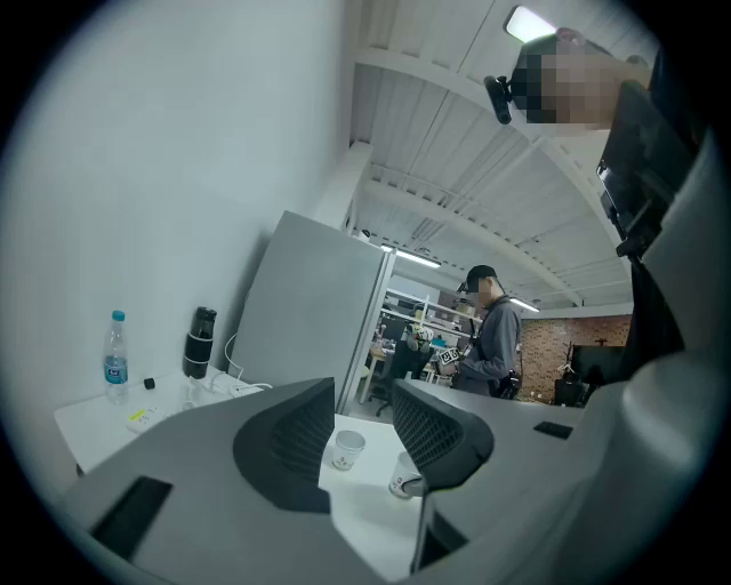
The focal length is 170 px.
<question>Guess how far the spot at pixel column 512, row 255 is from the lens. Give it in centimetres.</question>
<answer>232.5 centimetres</answer>
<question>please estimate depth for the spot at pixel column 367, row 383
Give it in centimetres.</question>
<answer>223.3 centimetres</answer>
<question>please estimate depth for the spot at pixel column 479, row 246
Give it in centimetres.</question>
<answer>277.2 centimetres</answer>
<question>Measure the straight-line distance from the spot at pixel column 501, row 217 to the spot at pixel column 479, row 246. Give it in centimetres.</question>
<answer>89.6 centimetres</answer>
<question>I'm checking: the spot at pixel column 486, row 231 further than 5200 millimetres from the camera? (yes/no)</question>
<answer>no</answer>
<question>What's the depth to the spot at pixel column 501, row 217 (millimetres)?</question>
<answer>1918 millimetres</answer>
